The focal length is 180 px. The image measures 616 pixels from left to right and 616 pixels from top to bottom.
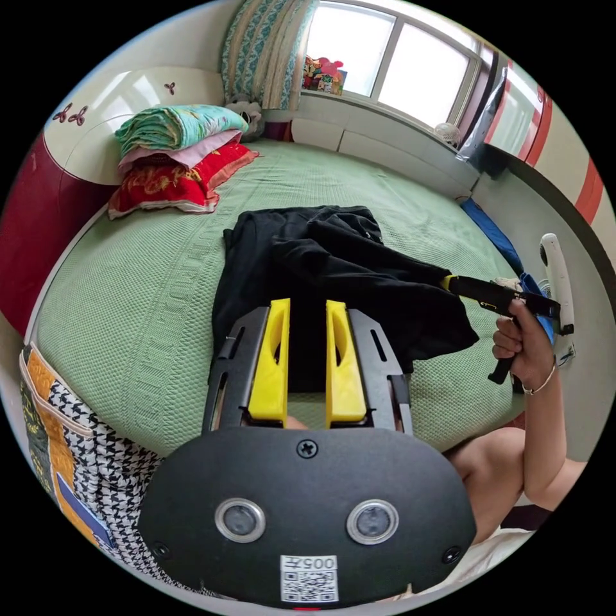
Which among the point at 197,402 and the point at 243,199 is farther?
the point at 243,199

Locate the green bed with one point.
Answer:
[128, 308]

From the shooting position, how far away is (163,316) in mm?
245

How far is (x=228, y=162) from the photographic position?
51.9cm

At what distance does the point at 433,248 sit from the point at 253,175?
0.73m

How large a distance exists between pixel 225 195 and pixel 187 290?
0.39 meters

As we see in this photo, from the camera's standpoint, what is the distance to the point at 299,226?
33.4 centimetres

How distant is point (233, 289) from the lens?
23.7cm

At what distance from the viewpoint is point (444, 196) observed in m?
1.20

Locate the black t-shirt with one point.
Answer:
[321,282]

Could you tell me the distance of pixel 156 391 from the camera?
0.19m

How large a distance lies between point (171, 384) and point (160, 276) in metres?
0.21

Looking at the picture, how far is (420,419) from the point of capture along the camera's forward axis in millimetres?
256

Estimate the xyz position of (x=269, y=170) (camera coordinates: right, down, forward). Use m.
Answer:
(-0.178, -0.620, 0.628)

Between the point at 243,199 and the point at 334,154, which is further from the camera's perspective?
the point at 334,154

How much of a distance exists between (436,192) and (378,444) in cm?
194.2

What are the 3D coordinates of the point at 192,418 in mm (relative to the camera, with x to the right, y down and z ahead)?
(-164, 145, 193)

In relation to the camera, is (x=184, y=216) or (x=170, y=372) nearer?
(x=170, y=372)

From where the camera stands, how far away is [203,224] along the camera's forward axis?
0.37 m
